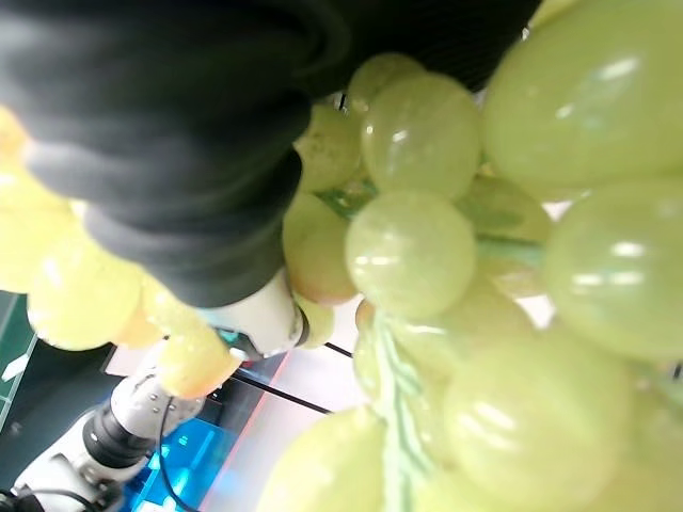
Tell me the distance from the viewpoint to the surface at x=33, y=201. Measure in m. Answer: Estimated at 0.093 m.
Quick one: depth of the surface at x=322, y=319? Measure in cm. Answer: Somewhere near 12.6 cm.
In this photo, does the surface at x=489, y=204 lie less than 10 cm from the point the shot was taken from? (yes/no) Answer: Yes
